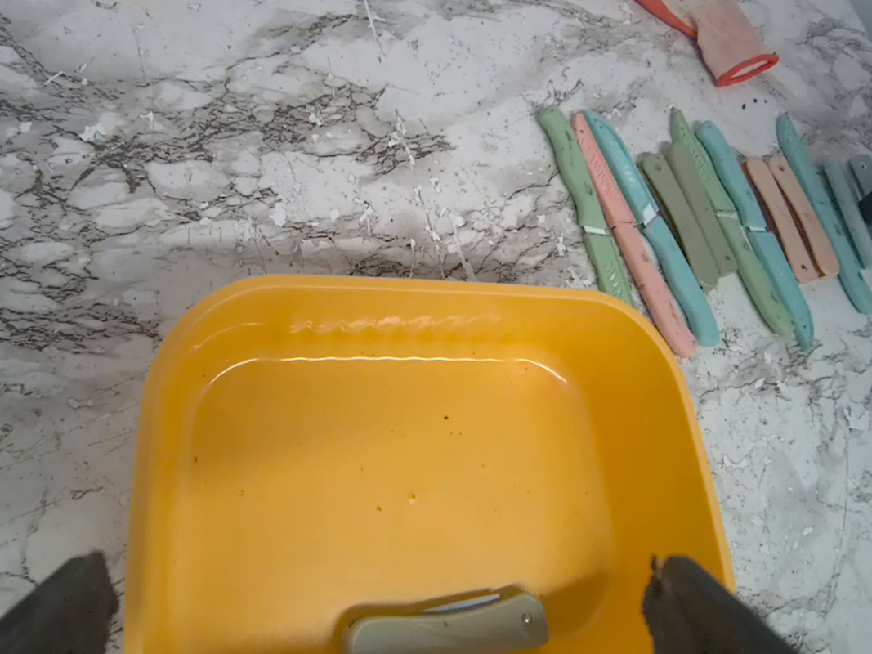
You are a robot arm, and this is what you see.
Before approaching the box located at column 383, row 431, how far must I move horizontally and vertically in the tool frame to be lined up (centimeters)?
0.8 right and 10.3 down
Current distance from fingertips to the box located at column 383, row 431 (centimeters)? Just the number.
18.1
